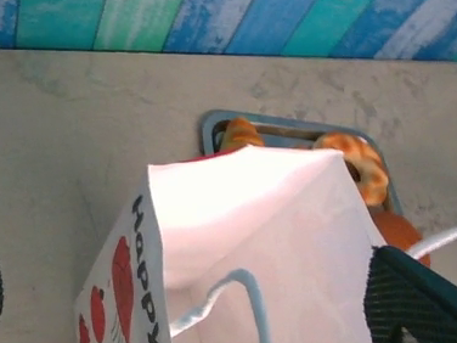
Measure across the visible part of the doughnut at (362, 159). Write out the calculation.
True span: about 9.9 cm
Edges: (330, 132), (385, 193)
Span in pixels = sqrt((385 - 330)^2 + (193 - 132)^2) = 82 px
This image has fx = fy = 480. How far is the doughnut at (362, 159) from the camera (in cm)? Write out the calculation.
Distance = focal length * true span / span in pixels = 480 * 9.9 / 82 = 58.0 cm
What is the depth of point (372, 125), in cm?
67.8
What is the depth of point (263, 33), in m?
0.672
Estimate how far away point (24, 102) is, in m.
0.512
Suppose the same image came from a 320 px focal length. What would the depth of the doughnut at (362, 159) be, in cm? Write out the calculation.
Distance = focal length * true span / span in pixels = 320 * 9.9 / 82 = 38.6 cm
